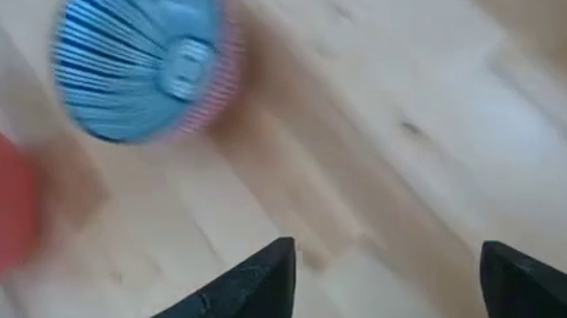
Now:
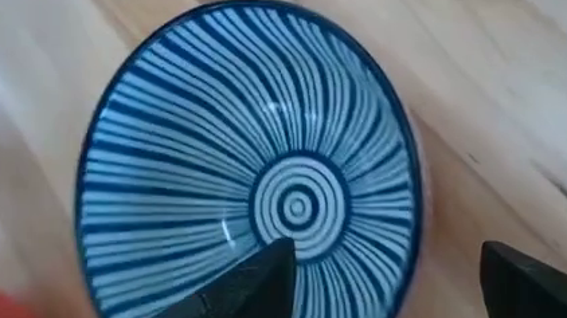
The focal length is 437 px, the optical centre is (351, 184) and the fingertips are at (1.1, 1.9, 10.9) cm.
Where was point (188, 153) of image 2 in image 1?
[119, 32]
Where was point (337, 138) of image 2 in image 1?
[205, 28]
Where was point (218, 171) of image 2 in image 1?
[136, 45]
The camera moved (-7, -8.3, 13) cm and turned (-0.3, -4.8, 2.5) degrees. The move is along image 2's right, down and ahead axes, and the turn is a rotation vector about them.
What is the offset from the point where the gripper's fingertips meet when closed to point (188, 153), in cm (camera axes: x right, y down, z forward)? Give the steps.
Same point in image 1: (119, 32)
Lens distortion: small
Corrected for the turn = (119, 32) rotated by (0.3, 4.8, -2.5) degrees = (158, 45)
Disparity in y = 45 - 153 = -108 px
Pixels from centre = 45 - 184 = -139 px
Depth = (focal length * move down - pixels from centre * move ahead) / disparity = (437 * (-8.3) - (-139) * 13) / (-108) = (-3627.1 - (-1807)) / (-108) = -1820.1 / (-108) = 16.9 cm
Right of the camera = (x - centre x) * depth / focal length = (188 - 351) * 16.9 / 437 = -6.3 cm
Down from the camera = (y - centre y) * depth / focal length = (153 - 184) * 16.9 / 437 = -1.2 cm
From the fingertips = (right, down, depth) - fingertips = (-6.3, -1.2, 16.9) - (1.1, 1.9, 10.9) = (-7.4, -3.1, 6.0) cm
Would the fingertips close on that exact spot? no
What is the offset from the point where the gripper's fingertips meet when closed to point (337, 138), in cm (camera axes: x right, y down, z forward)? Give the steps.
Same point in image 1: (205, 28)
Lens distortion: small
Corrected for the turn = (205, 28) rotated by (0.3, 4.8, -2.5) degrees = (238, 35)
Disparity in y = 35 - 138 = -103 px
Pixels from centre = 35 - 184 = -149 px
Depth = (focal length * move down - pixels from centre * move ahead) / disparity = (437 * (-8.3) - (-149) * 13) / (-103) = (-3627.1 - (-1937)) / (-103) = -1690.1 / (-103) = 16.4 cm
Right of the camera = (x - centre x) * depth / focal length = (337 - 351) * 16.4 / 437 = -0.5 cm
Down from the camera = (y - centre y) * depth / focal length = (138 - 184) * 16.4 / 437 = -1.7 cm
From the fingertips = (right, down, depth) - fingertips = (-0.5, -1.7, 16.4) - (1.1, 1.9, 10.9) = (-1.6, -3.6, 5.5) cm
Would the fingertips close on that exact spot? no
